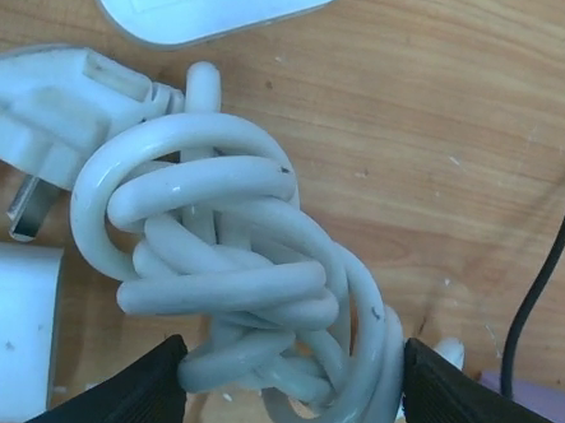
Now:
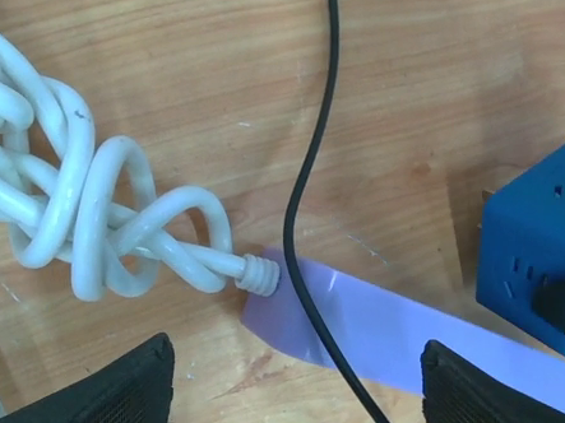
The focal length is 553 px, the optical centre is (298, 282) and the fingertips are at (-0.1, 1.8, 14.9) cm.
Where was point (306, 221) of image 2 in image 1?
[457, 290]
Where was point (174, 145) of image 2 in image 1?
[379, 146]
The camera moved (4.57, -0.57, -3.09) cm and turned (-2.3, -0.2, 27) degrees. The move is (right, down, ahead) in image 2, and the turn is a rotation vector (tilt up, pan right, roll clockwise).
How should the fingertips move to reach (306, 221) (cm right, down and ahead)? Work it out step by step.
In image 1: (457, 290)
Lens distortion: small
Corrected for the turn = (457, 290) rotated by (2.3, 0.2, -27) degrees = (441, 195)
Shift in x = 441 - 306 = 135 px
Pixels from centre = 441 - 298 = 143 px
Depth = (focal length × move right - pixels from centre × move ahead) / shift = (553 × 4.57 - 143 × (-3.09)) / 135 = (2527.21 - (-441.87)) / 135 = 2969.08 / 135 = 22.0 cm
Right of the camera = (x - centre x) × depth / focal length = (306 - 298) × 22.0 / 553 = 0.3 cm
Down from the camera = (y - centre y) × depth / focal length = (221 - 282) × 22.0 / 553 = -2.4 cm
From the fingertips = (right, down, depth) - fingertips = (0.3, -2.4, 22.0) - (-0.1, 1.8, 14.9) = (0.4, -4.2, 7.1) cm
Between the fingers? no
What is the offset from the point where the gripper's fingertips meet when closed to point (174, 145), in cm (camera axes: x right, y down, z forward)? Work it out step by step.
In image 1: (379, 146)
Lens distortion: small
Corrected for the turn = (379, 146) rotated by (2.3, 0.2, -27) degrees = (305, 100)
Shift in x = 305 - 174 = 131 px
Pixels from centre = 305 - 298 = 7 px
Depth = (focal length × move right - pixels from centre × move ahead) / shift = (553 × 4.57 - 7 × (-3.09)) / 131 = (2527.21 - (-21.63)) / 131 = 2548.84 / 131 = 19.5 cm
Right of the camera = (x - centre x) × depth / focal length = (174 - 298) × 19.5 / 553 = -4.4 cm
Down from the camera = (y - centre y) × depth / focal length = (145 - 282) × 19.5 / 553 = -4.8 cm
From the fingertips = (right, down, depth) - fingertips = (-4.4, -4.8, 19.5) - (-0.1, 1.8, 14.9) = (-4.3, -6.6, 4.6) cm
Between the fingers? no
